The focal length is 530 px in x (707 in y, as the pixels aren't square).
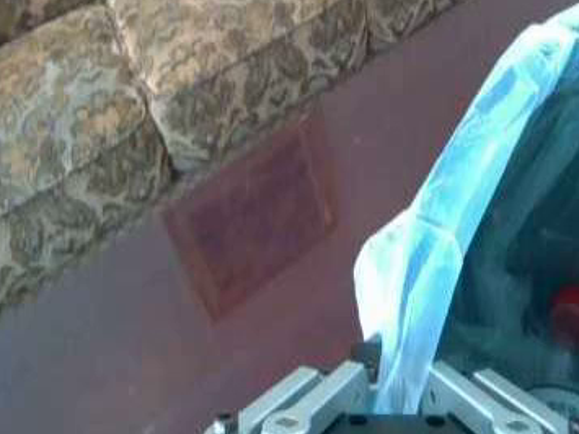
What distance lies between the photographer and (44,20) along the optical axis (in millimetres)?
1563

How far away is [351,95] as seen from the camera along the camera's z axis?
926mm

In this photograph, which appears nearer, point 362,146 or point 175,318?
point 175,318

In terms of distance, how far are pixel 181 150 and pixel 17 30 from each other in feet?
2.11

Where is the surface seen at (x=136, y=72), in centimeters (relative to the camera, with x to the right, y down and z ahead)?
(-35.4, -25.7, 128.5)

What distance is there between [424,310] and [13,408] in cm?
71.4

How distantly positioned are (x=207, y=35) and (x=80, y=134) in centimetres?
32.2

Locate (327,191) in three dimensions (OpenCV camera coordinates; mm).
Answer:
(59, -30, 801)

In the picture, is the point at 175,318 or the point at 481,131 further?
the point at 175,318

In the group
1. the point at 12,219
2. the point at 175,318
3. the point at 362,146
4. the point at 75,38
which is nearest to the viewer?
the point at 175,318

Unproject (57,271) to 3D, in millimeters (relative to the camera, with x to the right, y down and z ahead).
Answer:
(-492, 85, 1217)

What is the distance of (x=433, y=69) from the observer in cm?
89.9

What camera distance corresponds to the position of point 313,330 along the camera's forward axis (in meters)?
0.66

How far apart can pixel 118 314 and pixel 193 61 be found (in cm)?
57.5

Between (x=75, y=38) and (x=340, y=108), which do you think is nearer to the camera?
(x=340, y=108)

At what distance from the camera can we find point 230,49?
1.22m

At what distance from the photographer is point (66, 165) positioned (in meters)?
1.17

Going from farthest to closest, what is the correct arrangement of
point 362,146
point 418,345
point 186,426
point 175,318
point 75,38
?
point 75,38, point 362,146, point 175,318, point 186,426, point 418,345

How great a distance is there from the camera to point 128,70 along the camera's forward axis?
129.9 centimetres

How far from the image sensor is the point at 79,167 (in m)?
1.18

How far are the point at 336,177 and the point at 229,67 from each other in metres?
0.50

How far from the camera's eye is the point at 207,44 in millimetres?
1238

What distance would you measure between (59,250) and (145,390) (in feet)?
2.06
